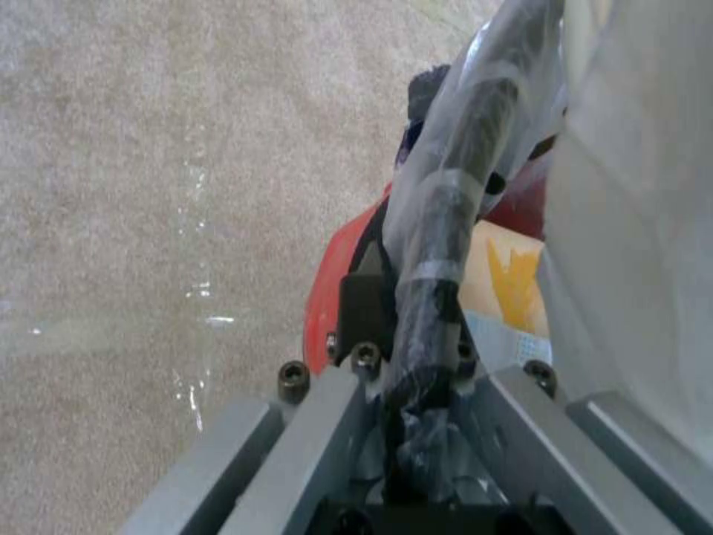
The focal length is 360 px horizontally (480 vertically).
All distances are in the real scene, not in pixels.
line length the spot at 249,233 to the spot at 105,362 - 7.2 inches
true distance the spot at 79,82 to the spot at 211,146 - 5.8 inches
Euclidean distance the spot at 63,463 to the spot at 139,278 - 5.5 inches
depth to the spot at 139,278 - 15.0 inches
